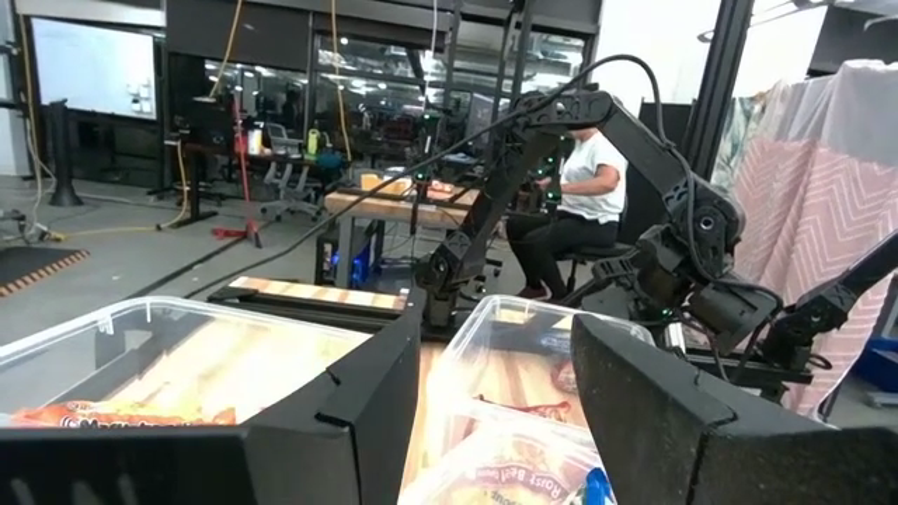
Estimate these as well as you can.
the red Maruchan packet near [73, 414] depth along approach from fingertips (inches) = 4.7
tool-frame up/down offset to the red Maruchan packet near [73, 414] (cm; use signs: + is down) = 12.3
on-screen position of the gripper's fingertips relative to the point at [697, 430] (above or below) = above
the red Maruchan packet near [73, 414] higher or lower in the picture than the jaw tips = lower
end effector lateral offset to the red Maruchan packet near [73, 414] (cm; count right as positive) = -23.5
